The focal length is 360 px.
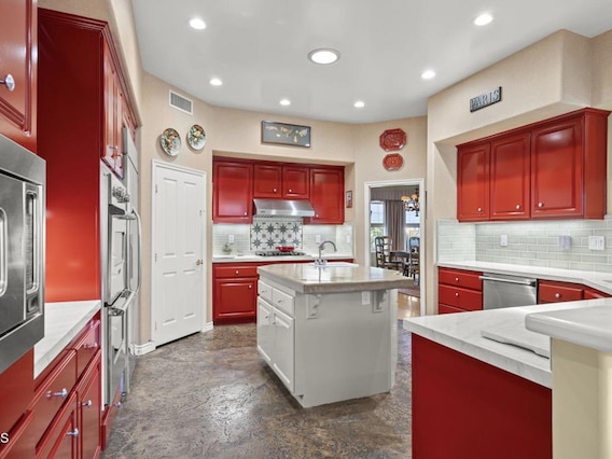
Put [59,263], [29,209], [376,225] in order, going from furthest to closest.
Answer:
[376,225]
[59,263]
[29,209]

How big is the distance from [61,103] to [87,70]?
0.22m

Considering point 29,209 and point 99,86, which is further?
point 99,86

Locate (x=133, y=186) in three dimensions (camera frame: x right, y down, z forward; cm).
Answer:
(-154, -38, 320)

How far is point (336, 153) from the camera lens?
5374 millimetres

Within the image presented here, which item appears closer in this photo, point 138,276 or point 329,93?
point 138,276

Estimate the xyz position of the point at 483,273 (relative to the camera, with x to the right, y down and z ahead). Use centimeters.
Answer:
(183, 45, 370)

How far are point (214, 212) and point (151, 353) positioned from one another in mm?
2082

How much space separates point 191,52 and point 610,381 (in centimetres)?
365

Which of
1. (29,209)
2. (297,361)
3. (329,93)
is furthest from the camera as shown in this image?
(329,93)

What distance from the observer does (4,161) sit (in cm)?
68

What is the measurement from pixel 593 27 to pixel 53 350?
13.4ft

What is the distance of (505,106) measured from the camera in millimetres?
3373

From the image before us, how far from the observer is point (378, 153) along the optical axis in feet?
17.5

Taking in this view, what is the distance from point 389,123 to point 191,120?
9.10ft

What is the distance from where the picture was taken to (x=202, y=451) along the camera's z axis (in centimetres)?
203

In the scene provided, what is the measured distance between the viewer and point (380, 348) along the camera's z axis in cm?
264

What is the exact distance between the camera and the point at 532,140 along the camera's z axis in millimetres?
3549

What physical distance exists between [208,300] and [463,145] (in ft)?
12.1

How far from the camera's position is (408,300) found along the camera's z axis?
6.23 meters

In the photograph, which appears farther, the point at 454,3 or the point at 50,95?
the point at 454,3

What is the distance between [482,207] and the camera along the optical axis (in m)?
4.11

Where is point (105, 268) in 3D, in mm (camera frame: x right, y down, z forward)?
(-1069, 210, 1915)
